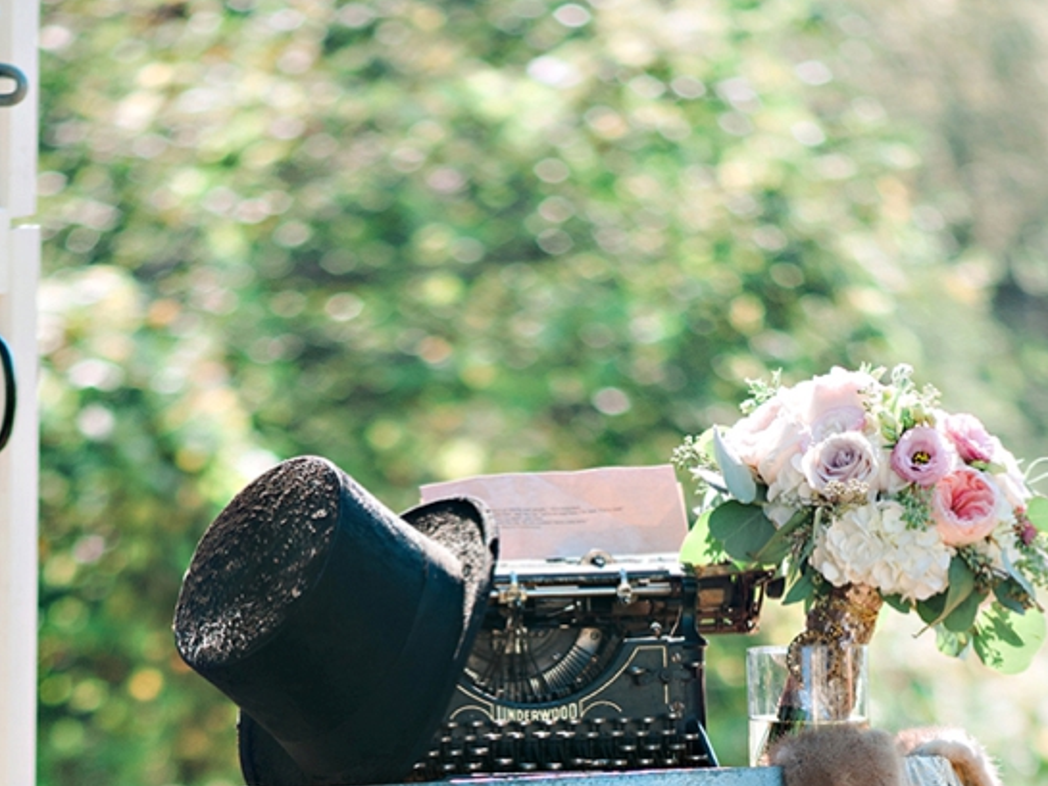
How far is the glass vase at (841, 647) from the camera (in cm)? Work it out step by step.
Endpoints: (829, 587), (789, 730)
Real size ≈ 17.5 cm
Size in pixels = √((829 − 789)² + (730 − 587)²) = 148 px
Focal length ≈ 5560 px
Depth = focal length × real size ÷ size in pixels = 5560 × 17.5 ÷ 148 = 657.4 cm
